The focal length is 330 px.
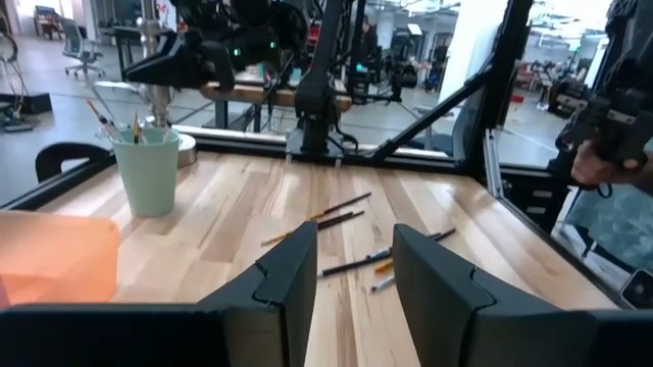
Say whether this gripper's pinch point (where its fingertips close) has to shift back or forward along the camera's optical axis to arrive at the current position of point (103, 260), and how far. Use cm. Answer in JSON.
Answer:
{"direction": "forward", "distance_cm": 18.3}

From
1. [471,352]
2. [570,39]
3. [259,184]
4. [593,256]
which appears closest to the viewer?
[471,352]

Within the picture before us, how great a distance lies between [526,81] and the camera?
4.161m

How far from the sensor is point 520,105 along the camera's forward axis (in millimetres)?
4272

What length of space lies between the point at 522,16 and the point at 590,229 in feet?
8.193

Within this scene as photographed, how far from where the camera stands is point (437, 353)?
0.249 ft

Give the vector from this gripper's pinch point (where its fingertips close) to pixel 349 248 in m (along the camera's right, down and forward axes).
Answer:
(0.017, 0.062, 0.333)

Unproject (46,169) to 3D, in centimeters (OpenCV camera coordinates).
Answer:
(-46.2, -3.0, 53.5)

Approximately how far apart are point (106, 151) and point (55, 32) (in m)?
5.773

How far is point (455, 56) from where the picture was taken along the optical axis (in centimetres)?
399.4

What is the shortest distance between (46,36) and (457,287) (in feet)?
21.177

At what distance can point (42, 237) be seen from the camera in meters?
0.318

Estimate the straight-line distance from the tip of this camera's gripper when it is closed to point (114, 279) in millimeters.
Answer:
311

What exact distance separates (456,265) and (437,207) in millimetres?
543

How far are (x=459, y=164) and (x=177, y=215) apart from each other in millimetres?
608

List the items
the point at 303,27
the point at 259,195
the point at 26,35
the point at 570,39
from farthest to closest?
the point at 26,35 → the point at 570,39 → the point at 259,195 → the point at 303,27

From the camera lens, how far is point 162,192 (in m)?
0.452

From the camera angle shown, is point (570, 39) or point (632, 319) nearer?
point (632, 319)

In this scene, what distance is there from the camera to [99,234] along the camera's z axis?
1.034 feet

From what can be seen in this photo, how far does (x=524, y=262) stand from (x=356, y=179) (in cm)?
33.0

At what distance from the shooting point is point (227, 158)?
0.711 meters

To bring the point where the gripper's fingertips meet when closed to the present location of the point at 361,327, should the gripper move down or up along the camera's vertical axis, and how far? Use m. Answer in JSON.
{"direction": "down", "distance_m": 0.115}

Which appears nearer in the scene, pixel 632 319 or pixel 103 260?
pixel 632 319

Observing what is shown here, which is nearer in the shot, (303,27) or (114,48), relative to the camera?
(303,27)

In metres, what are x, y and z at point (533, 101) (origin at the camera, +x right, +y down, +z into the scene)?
(2.637, -1.117, 4.231)

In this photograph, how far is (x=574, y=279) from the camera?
42.6cm

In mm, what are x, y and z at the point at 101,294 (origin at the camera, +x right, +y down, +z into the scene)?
(-208, 97, 300)
